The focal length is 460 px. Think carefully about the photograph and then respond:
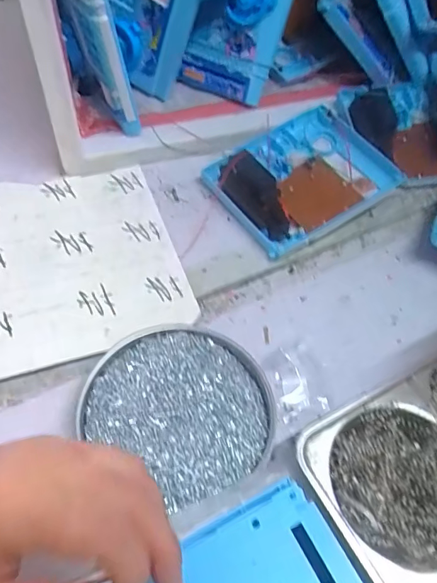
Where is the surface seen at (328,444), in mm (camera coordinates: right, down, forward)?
(72, 100, 302)

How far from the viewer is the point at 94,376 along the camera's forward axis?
1.123 ft

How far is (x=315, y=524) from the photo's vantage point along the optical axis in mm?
254

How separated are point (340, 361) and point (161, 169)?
281mm

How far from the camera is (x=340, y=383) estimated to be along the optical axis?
0.375m

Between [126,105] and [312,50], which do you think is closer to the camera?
[126,105]

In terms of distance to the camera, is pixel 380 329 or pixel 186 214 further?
pixel 186 214

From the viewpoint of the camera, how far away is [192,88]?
0.556 meters

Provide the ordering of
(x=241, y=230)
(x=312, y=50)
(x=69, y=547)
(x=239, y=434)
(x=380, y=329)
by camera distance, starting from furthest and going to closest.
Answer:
(x=312, y=50), (x=241, y=230), (x=380, y=329), (x=239, y=434), (x=69, y=547)

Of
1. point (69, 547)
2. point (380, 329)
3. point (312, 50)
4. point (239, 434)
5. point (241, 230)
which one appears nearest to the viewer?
point (69, 547)

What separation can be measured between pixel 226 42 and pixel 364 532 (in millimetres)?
496

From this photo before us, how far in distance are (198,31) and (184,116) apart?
3.59 inches

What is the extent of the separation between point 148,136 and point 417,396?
362 millimetres

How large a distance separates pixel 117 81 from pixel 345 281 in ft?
0.942

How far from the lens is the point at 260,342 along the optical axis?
1.280ft

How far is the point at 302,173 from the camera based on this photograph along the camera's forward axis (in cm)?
47.7

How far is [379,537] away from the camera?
28.0cm

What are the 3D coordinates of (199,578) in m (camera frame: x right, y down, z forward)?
(-0.010, 0.146, 0.235)

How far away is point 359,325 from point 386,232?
0.122 m

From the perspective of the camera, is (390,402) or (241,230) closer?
(390,402)

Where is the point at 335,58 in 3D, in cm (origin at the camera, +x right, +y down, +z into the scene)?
(14.6, -29.1, 58.0)

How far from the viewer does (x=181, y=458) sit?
31.3 centimetres

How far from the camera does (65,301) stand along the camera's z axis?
0.388m
